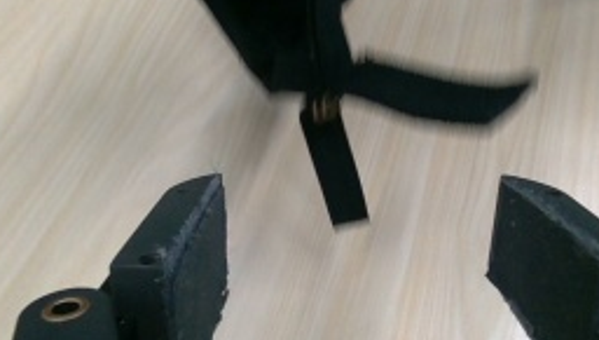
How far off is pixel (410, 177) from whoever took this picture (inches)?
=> 10.8 inches
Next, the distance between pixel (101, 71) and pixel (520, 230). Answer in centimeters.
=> 30.5 centimeters
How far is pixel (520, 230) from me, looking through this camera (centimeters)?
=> 8.9 centimeters
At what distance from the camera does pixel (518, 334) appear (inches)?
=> 8.8 inches
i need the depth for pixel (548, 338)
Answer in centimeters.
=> 8.0 centimeters
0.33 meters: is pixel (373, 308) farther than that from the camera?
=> No
